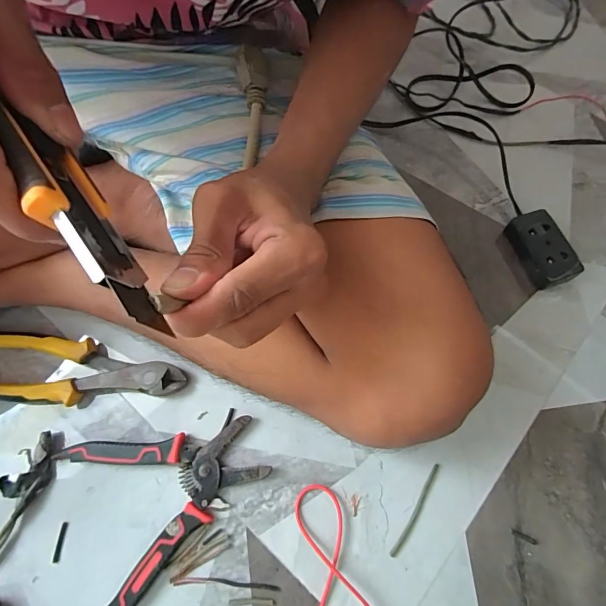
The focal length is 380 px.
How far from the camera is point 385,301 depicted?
0.789ft

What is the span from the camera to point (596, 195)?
408 millimetres

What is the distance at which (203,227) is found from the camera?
0.18m

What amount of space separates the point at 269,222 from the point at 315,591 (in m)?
0.28

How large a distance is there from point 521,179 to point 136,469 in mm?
502

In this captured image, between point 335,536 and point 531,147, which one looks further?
point 531,147

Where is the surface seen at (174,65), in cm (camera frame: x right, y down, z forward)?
(-9.7, -18.5, 30.9)

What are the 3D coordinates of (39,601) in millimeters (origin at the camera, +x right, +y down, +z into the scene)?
(-192, 222, 306)

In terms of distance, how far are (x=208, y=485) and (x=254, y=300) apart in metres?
0.21

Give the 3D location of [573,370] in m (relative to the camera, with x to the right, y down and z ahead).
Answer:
(0.257, 0.063, 0.339)

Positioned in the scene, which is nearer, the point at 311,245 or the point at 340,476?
the point at 311,245

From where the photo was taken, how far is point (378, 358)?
240 mm

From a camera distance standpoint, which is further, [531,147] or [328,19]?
[531,147]

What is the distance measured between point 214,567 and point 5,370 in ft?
0.85

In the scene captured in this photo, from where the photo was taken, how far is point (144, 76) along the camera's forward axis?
30.7 cm

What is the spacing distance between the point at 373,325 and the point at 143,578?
0.26m

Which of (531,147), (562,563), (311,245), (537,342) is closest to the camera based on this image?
(311,245)

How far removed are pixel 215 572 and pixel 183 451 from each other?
9.4 centimetres

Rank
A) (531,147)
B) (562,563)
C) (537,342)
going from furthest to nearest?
(531,147) → (537,342) → (562,563)

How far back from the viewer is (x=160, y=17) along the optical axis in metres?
0.27

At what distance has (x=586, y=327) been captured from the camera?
356 mm

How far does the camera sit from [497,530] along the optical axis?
0.30m

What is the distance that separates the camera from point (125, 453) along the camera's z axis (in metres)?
0.33
